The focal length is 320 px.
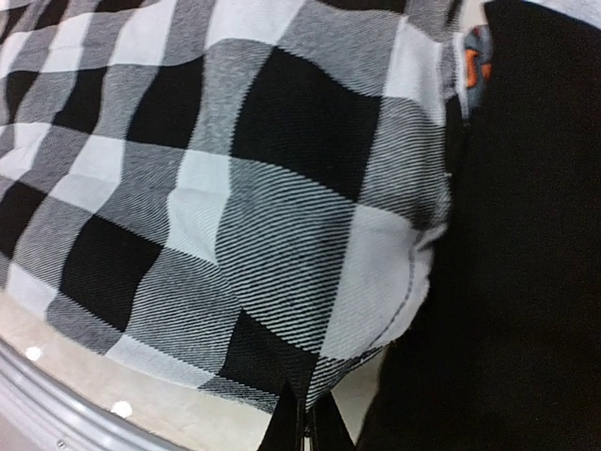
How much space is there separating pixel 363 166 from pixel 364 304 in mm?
50

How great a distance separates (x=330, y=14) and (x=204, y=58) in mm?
64

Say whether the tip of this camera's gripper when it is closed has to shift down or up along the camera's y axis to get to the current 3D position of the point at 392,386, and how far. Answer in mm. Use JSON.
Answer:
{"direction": "down", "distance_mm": 22}

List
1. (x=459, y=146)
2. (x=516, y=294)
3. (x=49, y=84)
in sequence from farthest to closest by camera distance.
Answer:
(x=49, y=84) > (x=459, y=146) > (x=516, y=294)

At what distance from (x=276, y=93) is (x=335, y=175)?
4.6cm

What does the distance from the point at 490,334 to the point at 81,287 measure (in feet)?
0.603

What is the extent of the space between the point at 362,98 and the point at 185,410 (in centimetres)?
19.9

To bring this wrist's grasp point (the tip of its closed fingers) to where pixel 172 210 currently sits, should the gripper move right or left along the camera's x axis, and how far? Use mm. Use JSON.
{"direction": "left", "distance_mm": 60}

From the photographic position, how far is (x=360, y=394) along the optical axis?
15.0cm

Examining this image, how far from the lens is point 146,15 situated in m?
0.145

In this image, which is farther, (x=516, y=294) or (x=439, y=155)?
(x=439, y=155)

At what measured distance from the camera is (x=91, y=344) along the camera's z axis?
13.5 centimetres

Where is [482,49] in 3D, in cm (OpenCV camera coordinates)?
(6.8, -6.6, 9.5)

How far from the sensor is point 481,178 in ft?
0.339

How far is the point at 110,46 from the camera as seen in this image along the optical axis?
0.148 metres

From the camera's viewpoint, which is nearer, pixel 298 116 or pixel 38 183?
pixel 298 116

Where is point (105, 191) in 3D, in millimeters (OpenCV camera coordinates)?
(-101, -17, 143)

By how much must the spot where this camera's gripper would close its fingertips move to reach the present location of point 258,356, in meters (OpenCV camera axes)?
(-0.019, 0.002, 0.032)

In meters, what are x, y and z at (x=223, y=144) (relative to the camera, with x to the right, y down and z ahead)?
(-0.034, -0.035, 0.133)

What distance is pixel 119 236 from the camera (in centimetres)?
13.9

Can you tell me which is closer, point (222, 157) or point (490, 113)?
point (490, 113)

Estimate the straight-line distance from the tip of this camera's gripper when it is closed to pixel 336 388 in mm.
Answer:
70

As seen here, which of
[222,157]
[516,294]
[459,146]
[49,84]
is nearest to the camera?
[516,294]

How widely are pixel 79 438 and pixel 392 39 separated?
1.224 ft

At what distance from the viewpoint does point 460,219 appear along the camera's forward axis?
11.3cm

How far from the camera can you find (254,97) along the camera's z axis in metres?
0.131

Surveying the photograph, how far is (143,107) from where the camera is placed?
0.471ft
